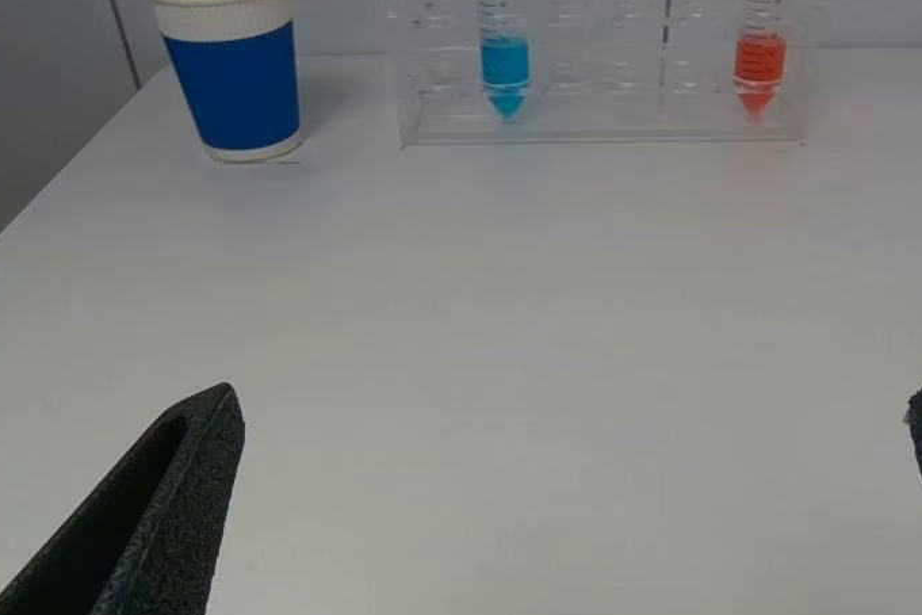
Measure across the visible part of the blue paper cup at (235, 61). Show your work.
Actual size ≈ 6.6 cm
Opposite edges: (174, 66), (294, 57)
Apparent size = √((294 - 174)² + (66 - 57)²) = 120 px
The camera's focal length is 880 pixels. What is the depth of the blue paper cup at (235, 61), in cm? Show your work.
Distance = focal length · actual size / apparent size = 880 · 6.6 / 120 = 48.4 cm
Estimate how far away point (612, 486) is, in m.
0.30
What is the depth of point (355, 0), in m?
0.63
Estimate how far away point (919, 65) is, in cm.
61.4
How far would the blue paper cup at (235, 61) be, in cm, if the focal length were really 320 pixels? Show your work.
Distance = focal length · actual size / apparent size = 320 · 6.6 / 120 = 17.6 cm
